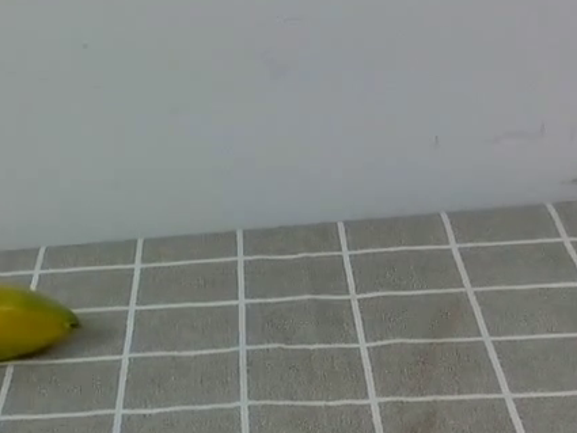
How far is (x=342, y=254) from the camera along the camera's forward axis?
525 millimetres

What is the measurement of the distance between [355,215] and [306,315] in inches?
3.42

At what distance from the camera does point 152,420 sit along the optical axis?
42.7cm

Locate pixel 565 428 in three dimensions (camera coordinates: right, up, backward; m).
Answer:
(0.088, -0.069, -0.417)

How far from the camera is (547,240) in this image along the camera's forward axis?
0.525 m

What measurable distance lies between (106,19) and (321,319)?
150 mm

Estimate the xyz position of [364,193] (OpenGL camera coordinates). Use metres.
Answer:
(0.033, 0.010, -0.554)

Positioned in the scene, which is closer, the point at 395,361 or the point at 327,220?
the point at 395,361

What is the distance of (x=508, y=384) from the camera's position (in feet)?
1.441

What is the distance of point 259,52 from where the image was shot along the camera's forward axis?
0.517m

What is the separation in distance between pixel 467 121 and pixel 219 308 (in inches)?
5.33

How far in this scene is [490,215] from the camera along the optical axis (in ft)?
1.793

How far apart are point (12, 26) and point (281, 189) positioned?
0.137 metres

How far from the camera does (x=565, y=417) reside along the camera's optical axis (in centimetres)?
42.2

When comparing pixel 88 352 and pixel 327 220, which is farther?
pixel 327 220

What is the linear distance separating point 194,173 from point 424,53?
0.352ft

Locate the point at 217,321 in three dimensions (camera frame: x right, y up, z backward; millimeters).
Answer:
(-27, -41, -483)

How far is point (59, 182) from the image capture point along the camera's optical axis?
1.770 feet

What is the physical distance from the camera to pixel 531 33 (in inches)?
20.62

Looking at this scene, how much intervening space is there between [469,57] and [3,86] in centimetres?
19.3
